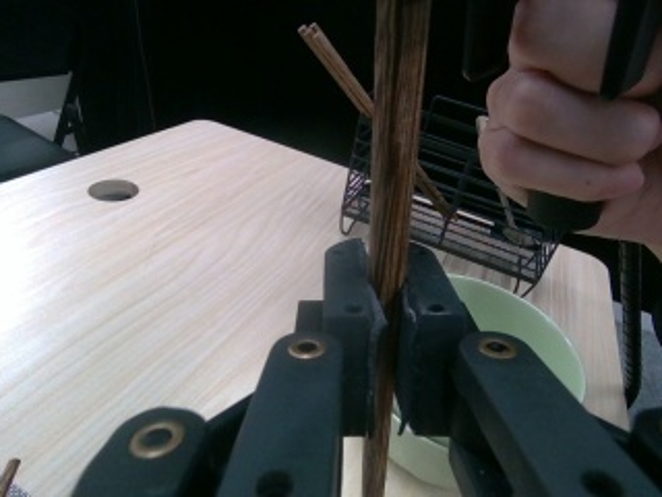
camera to the stick located at (398, 156) distance pls Answer: About 3.1 inches.
Depth to the spot at pixel (580, 386), please. Answer: About 9.3 inches.
Pick the nearer of the spot at pixel (584, 284) and the spot at pixel (332, 396). Answer: The spot at pixel (332, 396).
Next: the spot at pixel (185, 191) or the spot at pixel (472, 336), which is closer to the camera? Answer: The spot at pixel (472, 336).
Using depth, how far is the stick located at (398, 156) from the spot at pixel (185, 191)? Answer: About 18.2 inches.
Can you tell me whether the spot at pixel (114, 23) or the spot at pixel (288, 361) is closer to the camera? Answer: The spot at pixel (288, 361).
how far away is the spot at pixel (580, 386) from the spot at pixel (114, 23) Answer: About 60.3 inches.
